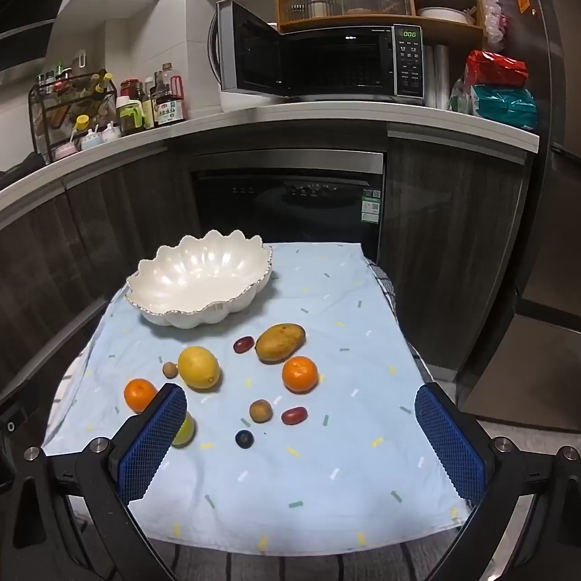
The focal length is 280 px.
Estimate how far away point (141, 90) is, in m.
0.721
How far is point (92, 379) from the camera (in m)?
0.348
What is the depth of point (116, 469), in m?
0.056
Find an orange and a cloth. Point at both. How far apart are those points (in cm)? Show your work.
Orange: pixel (300, 374), depth ≈ 32.8 cm
Cloth: pixel (355, 477), depth ≈ 24.4 cm
Offset across the image ≈ 10.9 cm
Depth offset = 32.8 - 24.4 = 8.4 cm
Distance = sqrt(offset across the image^2 + depth offset^2) = sqrt(10.9^2 + 8.4^2) = 13.8 cm
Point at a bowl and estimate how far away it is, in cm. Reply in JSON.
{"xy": [196, 282], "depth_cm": 55.0}
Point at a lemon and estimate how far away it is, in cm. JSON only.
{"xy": [199, 366], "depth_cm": 32.6}
